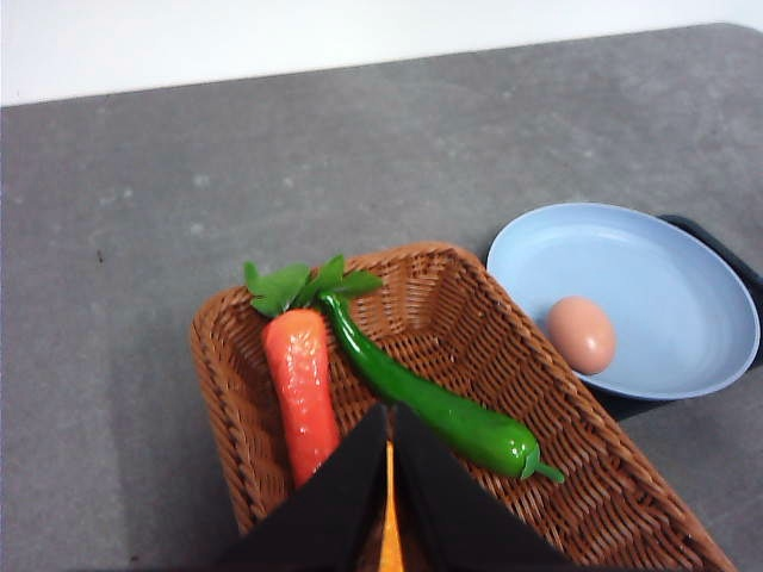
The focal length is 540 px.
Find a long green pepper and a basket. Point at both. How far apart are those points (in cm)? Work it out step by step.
Long green pepper: pixel (489, 437), depth ~ 30.7 cm
Basket: pixel (438, 315), depth ~ 39.9 cm
Difference in the image plane ~ 6.8 cm
Depth difference = 39.9 - 30.7 = 9.2 cm
Straight-line distance = sqrt(difference in the image plane**2 + depth difference**2) = sqrt(6.8**2 + 9.2**2) = 11.4 cm
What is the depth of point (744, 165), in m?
0.637
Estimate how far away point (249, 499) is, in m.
0.255
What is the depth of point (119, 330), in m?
0.396
